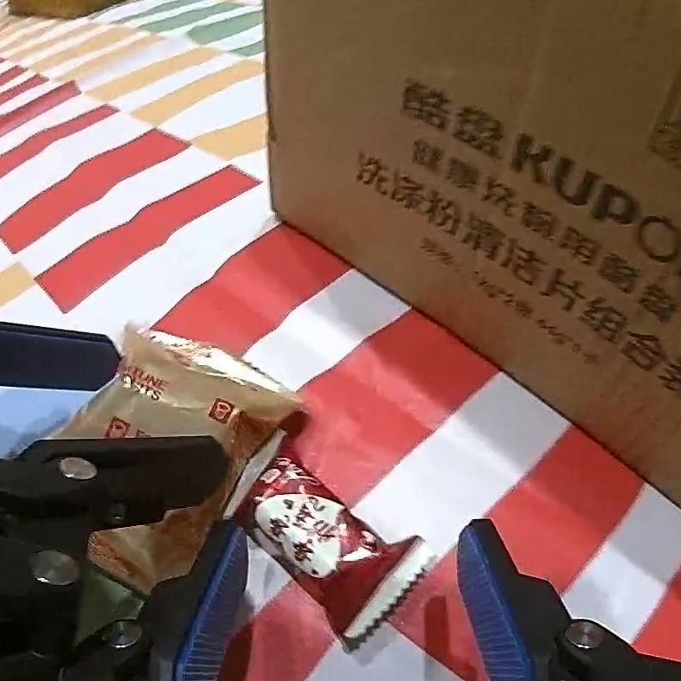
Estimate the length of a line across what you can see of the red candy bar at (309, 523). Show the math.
True span ≈ 5.3 cm
Edge pixels: (259, 478), (397, 602)
Span in pixels = √((397 - 259)² + (602 - 478)²) = 186 px
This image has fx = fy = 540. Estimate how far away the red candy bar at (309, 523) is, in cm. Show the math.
Depth = focal length × true span / span in pixels = 540 × 5.3 / 186 = 15.4 cm
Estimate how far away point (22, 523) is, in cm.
7.5
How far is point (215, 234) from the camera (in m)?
0.232
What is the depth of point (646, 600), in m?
0.151
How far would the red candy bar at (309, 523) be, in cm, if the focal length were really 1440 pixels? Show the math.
Depth = focal length × true span / span in pixels = 1440 × 5.3 / 186 = 41.0 cm
